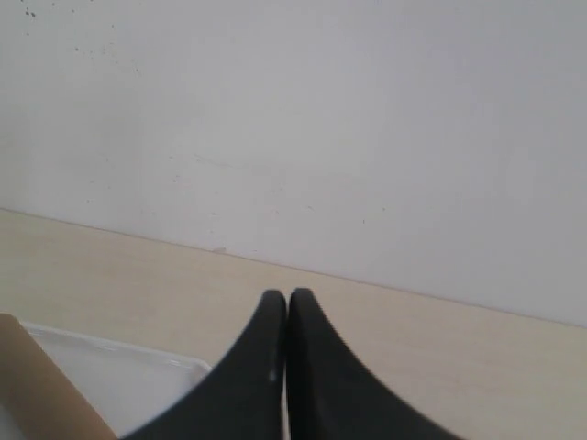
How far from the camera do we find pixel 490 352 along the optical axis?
56.2 cm

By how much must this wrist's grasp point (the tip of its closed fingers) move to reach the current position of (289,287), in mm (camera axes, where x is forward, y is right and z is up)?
(527, -4, -93)

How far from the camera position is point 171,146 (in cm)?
65.3

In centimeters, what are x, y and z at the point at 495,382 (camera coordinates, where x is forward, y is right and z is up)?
(51.7, 23.0, -20.6)

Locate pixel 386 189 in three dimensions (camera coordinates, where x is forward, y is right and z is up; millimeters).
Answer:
(605, 126, 15)

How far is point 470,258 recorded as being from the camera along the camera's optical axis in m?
0.618

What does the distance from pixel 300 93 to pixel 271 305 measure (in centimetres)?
50.1

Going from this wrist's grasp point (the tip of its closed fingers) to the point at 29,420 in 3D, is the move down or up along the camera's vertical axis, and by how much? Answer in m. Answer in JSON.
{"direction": "down", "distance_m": 0.150}

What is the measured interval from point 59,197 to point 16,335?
34.3cm

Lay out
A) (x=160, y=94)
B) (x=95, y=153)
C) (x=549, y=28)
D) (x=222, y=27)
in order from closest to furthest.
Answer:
(x=549, y=28)
(x=222, y=27)
(x=160, y=94)
(x=95, y=153)

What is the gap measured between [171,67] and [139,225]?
0.262m

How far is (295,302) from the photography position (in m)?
0.108

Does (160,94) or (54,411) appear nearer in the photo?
(54,411)

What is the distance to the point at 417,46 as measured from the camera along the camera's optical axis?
52.3cm

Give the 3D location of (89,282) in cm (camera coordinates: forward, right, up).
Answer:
(61.5, -27.4, -11.1)

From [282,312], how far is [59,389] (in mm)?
382

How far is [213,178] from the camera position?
0.660 meters

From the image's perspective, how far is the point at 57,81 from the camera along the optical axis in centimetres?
65.4

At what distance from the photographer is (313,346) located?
0.087 meters

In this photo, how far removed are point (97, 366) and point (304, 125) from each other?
370 mm

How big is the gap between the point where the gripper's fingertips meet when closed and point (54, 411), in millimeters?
352

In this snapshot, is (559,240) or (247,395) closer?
(247,395)

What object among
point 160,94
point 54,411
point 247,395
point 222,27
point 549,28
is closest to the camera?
point 247,395

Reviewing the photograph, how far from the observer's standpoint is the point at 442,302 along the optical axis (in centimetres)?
64.8

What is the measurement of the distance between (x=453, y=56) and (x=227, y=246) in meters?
0.412

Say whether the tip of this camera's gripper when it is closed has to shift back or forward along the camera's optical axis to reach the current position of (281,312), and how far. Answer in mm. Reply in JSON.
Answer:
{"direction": "back", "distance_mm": 19}
